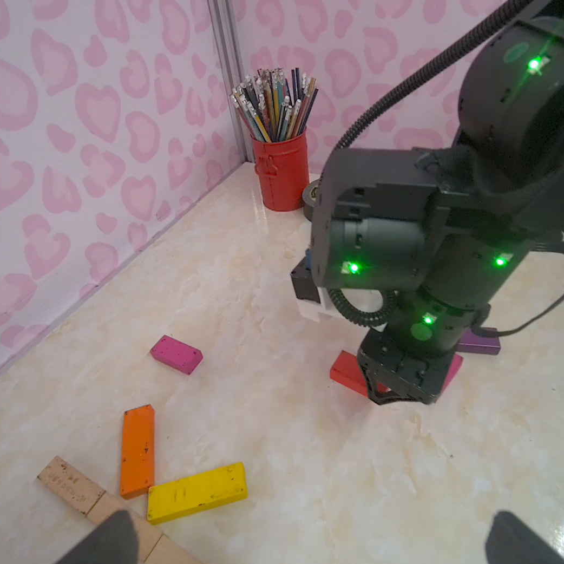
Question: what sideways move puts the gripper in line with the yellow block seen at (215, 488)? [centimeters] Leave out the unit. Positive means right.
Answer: -9.0

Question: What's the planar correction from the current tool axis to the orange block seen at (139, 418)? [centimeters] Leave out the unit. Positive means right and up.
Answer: (-18.6, -17.8)

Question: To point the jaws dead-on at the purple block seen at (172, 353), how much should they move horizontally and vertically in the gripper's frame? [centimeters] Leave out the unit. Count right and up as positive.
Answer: (-17.2, -14.8)

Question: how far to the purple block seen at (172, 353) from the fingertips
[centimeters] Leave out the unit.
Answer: 39.6

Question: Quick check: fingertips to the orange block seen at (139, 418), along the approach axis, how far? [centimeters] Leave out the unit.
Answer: 24.8

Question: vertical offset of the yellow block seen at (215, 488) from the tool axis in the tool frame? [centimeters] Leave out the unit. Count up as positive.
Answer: -19.7

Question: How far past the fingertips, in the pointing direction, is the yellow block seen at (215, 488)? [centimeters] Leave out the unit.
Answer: 17.7

